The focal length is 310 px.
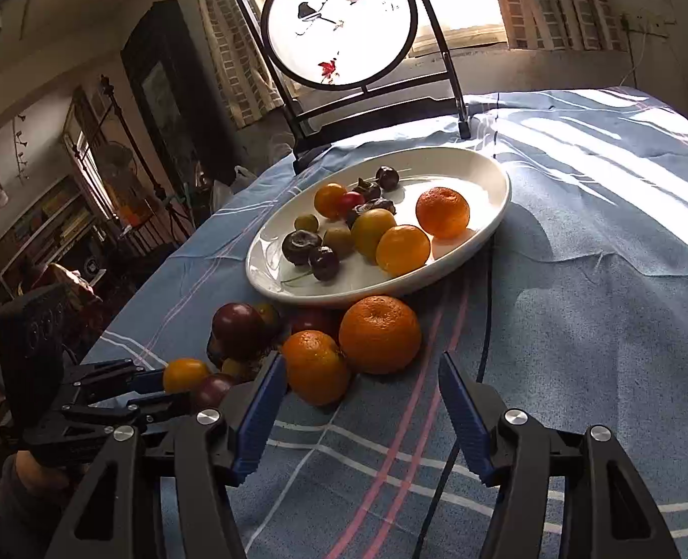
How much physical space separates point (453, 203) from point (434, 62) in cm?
111.3

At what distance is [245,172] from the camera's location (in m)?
1.35

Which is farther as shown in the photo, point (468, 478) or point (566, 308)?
point (566, 308)

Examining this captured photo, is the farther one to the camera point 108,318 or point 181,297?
point 108,318

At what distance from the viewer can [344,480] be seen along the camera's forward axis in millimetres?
129

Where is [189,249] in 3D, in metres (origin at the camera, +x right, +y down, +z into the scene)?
(-0.276, -0.053, 0.497)

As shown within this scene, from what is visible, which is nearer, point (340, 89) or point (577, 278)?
point (577, 278)

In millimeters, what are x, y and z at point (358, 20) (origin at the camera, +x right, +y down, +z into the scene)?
(16, -480, 419)

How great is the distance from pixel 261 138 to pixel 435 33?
129.3 centimetres

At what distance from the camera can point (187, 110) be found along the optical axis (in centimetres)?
136.1

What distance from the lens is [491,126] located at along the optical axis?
432 mm

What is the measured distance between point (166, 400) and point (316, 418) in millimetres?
106

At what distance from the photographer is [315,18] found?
429mm

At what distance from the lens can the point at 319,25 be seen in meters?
0.44

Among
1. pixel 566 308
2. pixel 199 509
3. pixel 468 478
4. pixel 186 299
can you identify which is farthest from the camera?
pixel 186 299

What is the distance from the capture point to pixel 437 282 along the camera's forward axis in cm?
21.2

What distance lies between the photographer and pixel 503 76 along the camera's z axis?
86.1cm

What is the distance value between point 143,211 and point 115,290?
4.411ft

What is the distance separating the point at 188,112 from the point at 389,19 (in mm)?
1419

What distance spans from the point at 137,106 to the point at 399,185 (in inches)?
85.32

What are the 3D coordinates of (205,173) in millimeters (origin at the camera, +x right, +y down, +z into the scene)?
(-816, -615, 1597)

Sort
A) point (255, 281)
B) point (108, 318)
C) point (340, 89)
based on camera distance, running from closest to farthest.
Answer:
point (255, 281), point (340, 89), point (108, 318)

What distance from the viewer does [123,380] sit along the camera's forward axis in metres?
0.20
